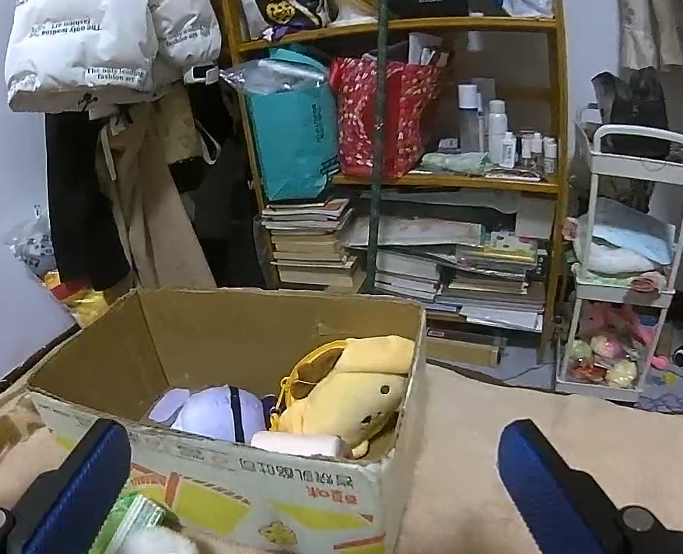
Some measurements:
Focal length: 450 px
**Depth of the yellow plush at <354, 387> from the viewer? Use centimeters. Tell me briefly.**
28.7 cm.

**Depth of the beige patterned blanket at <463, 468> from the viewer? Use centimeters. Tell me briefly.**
30.2 cm.

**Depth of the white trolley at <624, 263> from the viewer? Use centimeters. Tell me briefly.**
68.6 cm.

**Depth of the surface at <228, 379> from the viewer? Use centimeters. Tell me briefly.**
37.7 cm.

